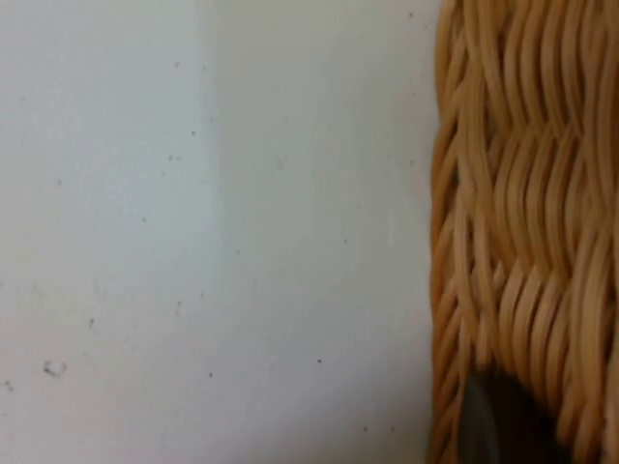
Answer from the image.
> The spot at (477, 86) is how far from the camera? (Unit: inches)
Close to 4.4 in.
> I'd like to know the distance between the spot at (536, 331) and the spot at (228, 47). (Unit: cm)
About 7.3 cm, straight-line.
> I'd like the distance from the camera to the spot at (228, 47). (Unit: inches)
I'd estimate 4.1 in.
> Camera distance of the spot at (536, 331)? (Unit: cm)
10.3 cm.
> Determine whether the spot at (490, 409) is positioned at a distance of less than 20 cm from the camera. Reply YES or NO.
YES
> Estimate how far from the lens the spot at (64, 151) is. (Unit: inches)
Looks like 3.7 in.
